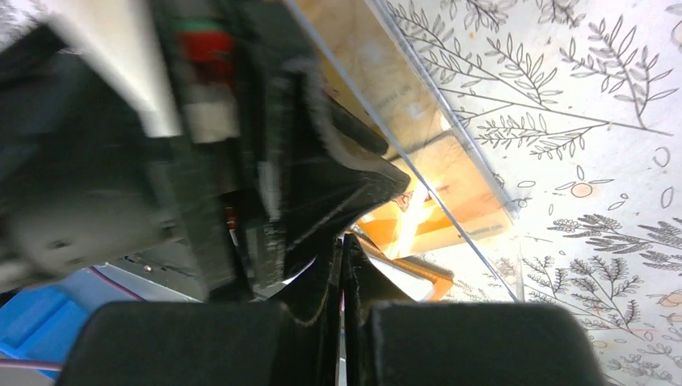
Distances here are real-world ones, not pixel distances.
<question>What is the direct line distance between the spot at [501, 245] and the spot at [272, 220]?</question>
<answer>6.7 inches.</answer>
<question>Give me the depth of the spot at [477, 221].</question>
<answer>8.3 inches.</answer>
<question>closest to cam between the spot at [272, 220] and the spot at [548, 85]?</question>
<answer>The spot at [272, 220].</answer>
